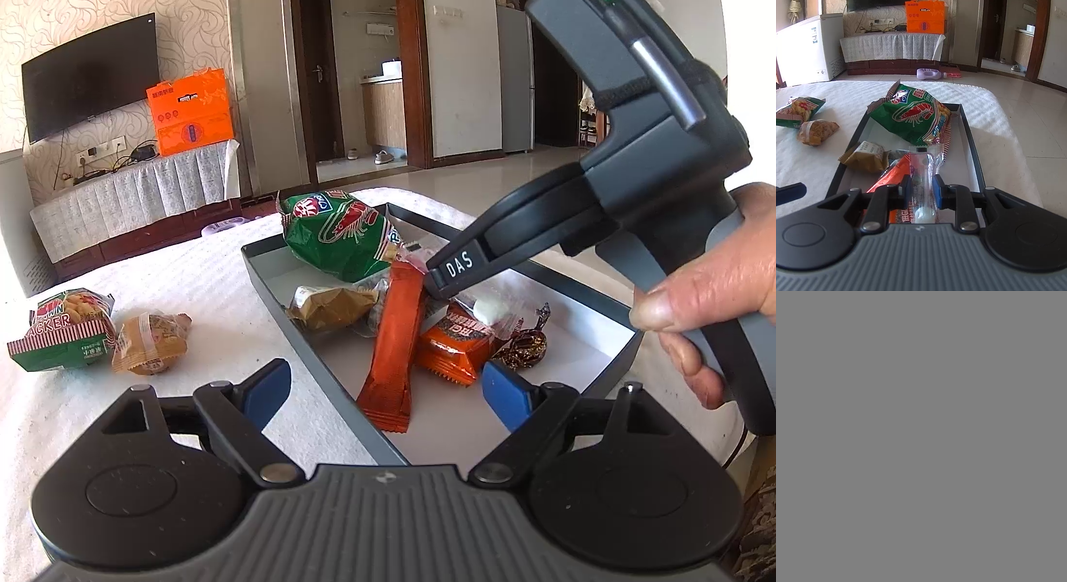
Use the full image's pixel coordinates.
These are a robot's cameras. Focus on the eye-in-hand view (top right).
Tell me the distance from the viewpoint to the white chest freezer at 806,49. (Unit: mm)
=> 1437 mm.
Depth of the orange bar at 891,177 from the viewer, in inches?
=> 6.3 in.
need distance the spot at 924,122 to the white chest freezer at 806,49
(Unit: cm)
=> 219.1 cm.
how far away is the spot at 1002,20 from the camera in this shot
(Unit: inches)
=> 92.8 in.
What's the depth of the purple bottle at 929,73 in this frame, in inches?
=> 66.0 in.
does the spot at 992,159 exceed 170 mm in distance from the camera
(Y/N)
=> Y.
